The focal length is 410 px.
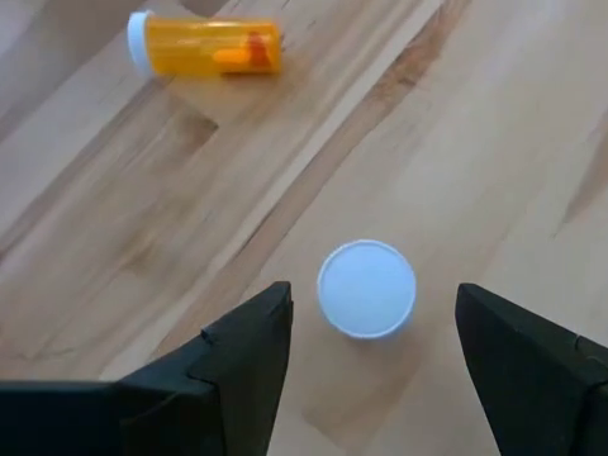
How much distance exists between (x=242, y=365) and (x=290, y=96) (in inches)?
6.14

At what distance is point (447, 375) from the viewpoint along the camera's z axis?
0.519 feet

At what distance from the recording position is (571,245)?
165 millimetres

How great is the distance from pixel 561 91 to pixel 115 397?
0.715 ft

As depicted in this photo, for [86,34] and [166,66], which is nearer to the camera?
[166,66]

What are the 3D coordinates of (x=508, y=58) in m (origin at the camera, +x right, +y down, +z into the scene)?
(0.100, -0.083, 0.191)

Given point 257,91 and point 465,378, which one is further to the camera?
point 257,91

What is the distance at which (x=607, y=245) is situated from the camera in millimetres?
164

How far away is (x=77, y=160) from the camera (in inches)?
7.86

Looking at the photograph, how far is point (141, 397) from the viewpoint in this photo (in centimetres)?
3.9

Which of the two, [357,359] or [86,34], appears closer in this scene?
[357,359]

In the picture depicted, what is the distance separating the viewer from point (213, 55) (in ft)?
0.618

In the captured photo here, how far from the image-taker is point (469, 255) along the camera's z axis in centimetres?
16.9

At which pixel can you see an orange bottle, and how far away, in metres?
(202,46), 0.187 metres

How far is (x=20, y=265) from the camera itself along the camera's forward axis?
189 mm

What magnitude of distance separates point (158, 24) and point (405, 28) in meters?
0.115

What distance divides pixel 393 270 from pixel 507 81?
0.454 ft

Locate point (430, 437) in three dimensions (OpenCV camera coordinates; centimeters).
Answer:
(4.9, 8.1, 15.3)
